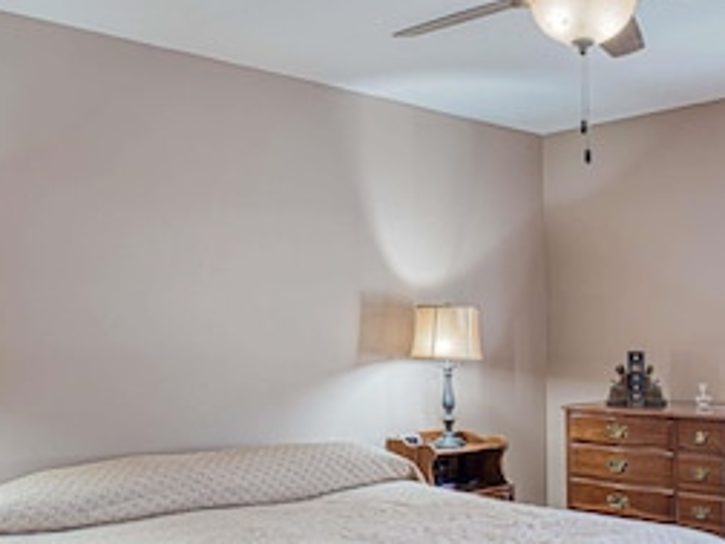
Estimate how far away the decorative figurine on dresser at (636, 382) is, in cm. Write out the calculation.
Endpoints: (605, 398), (666, 398)
Actual size ≈ 30.9 cm
Size in pixels = 666 - 605 = 61 px
Focal length ≈ 910 px
Distance = focal length · actual size / size in pixels = 910 · 30.9 / 61 = 461.0 cm
